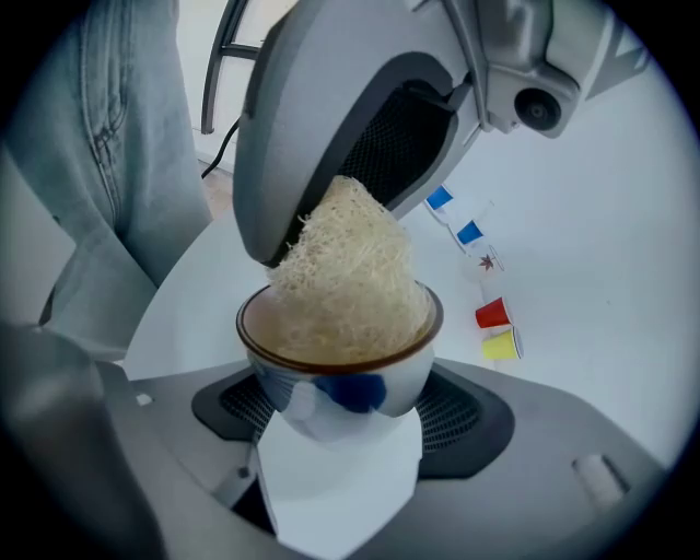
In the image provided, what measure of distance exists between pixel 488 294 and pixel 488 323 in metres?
0.155

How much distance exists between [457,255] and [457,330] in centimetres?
25.6

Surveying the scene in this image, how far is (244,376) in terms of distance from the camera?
0.179 feet

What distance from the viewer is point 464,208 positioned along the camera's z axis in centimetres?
62.7

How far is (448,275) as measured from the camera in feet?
1.158

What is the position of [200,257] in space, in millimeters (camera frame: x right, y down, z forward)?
(-143, -18, 128)

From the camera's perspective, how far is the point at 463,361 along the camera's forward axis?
0.823ft

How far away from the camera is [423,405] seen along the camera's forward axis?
66 mm

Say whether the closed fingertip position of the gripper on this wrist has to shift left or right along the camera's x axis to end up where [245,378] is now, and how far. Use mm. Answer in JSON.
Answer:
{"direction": "left", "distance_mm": 34}

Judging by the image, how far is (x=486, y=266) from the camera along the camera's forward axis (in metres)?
0.344

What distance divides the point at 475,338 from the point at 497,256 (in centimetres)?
22.3

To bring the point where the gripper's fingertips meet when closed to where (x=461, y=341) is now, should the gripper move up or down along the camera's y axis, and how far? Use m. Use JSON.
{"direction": "down", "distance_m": 0.073}

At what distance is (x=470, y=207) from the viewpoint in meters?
0.593

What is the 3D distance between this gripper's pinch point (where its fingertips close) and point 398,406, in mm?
60

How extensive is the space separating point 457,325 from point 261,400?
345 millimetres

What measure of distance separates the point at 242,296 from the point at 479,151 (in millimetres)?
1137

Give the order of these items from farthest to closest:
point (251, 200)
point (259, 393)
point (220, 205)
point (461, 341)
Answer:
point (220, 205), point (461, 341), point (259, 393), point (251, 200)

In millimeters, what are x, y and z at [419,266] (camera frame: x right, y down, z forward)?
(137, -20, 301)

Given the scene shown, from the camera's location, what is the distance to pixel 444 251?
0.398 metres

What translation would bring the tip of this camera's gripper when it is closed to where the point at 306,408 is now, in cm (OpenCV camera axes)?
(-0.7, -0.8, -6.0)

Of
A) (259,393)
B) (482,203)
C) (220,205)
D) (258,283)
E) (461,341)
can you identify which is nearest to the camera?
(259,393)

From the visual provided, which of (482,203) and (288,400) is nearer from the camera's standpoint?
(288,400)

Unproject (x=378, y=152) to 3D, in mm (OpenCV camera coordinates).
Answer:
(15, -61, 69)

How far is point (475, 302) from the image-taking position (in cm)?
37.1

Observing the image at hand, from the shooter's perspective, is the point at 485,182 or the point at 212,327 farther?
the point at 485,182

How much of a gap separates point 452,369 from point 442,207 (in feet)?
2.129
